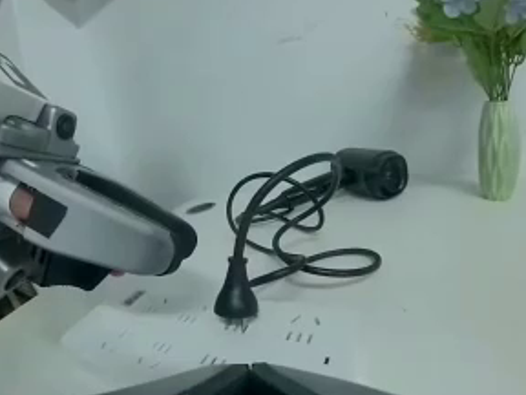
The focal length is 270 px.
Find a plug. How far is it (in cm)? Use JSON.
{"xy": [238, 302], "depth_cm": 16.6}
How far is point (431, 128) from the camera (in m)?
0.414
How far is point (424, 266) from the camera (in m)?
0.228
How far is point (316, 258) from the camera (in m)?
0.281
